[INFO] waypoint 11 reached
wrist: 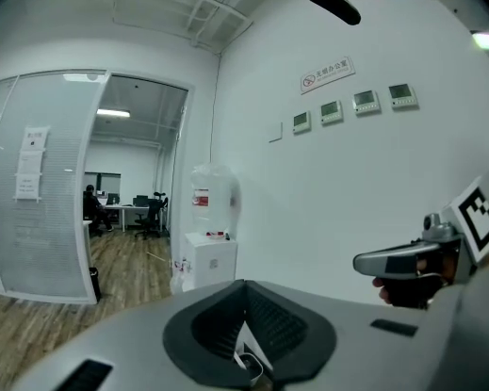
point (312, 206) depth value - 52.1 cm
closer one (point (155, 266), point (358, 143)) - Point (358, 143)
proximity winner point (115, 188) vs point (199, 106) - Point (199, 106)
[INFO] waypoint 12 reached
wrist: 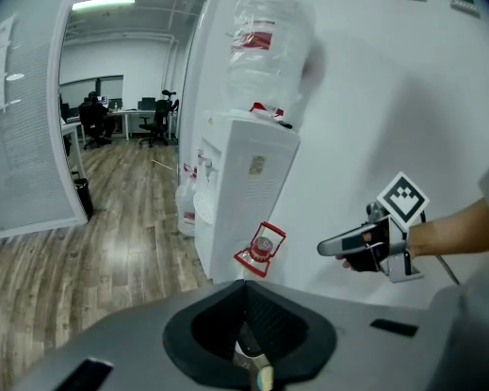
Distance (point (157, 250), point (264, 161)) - 90.3 cm
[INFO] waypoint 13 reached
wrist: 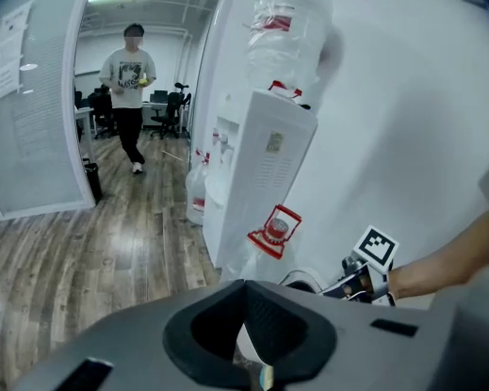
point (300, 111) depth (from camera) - 41.5 cm
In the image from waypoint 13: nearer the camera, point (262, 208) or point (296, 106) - Point (296, 106)
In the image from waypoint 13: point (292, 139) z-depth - 46.7 cm
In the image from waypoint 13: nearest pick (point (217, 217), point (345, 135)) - Point (345, 135)
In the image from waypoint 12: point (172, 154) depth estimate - 266.5 cm
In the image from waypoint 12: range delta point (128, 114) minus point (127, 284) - 229.8 cm
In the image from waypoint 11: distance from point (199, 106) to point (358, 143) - 161.8 cm
